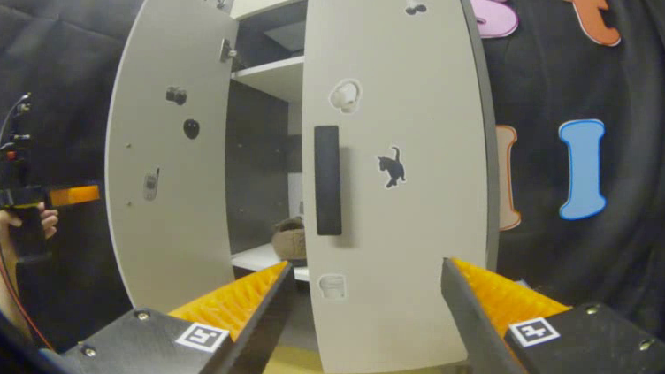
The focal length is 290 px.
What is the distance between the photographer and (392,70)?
1.134 ft

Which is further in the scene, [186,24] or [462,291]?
[186,24]

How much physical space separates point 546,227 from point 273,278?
2.646 feet

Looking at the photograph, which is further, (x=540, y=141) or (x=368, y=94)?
(x=540, y=141)

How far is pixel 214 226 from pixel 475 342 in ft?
1.780

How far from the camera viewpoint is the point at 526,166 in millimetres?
638

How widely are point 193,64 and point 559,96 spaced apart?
36.15 inches

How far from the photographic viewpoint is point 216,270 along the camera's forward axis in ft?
1.753

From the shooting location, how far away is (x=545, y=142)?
60.7 centimetres

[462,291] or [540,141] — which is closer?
[462,291]

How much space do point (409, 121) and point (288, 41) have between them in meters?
0.550

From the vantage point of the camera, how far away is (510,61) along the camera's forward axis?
0.610m

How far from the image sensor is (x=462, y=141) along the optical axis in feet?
1.158

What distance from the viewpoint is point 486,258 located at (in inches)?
14.07

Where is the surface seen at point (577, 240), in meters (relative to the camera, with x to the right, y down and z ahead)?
(0.701, 0.215, 0.594)

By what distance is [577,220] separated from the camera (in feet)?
1.931

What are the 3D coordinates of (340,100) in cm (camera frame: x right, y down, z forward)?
(0.8, -12.6, 35.0)

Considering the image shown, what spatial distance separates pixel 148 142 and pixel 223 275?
338 mm

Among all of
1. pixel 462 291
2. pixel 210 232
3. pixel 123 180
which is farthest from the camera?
pixel 210 232

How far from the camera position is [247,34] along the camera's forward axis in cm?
58.6

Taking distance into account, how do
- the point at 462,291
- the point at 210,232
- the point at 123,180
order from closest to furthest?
the point at 462,291 → the point at 123,180 → the point at 210,232

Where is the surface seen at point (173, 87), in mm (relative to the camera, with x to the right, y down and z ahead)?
(-291, -186, 422)

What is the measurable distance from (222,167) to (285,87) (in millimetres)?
282
